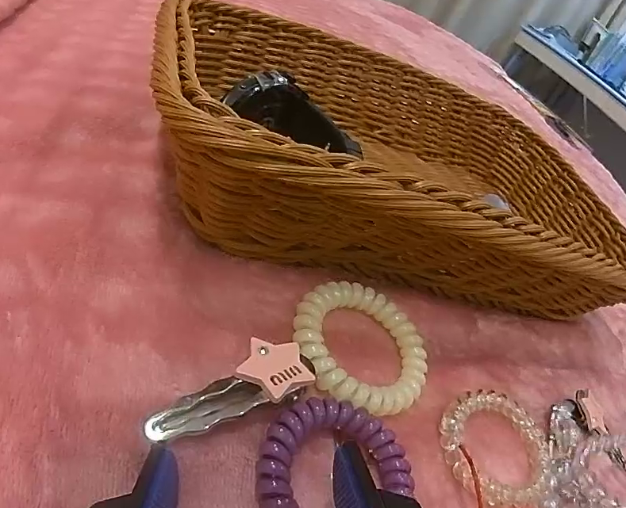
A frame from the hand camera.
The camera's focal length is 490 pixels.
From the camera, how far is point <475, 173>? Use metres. That's 0.357 metres.
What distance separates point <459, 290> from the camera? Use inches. Depth: 8.8 inches.
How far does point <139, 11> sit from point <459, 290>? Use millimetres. ~356 millimetres
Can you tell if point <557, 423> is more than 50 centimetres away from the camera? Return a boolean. False
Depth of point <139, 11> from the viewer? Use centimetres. 37.9 centimetres.
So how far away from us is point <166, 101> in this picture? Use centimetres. Depth: 13.1 centimetres.
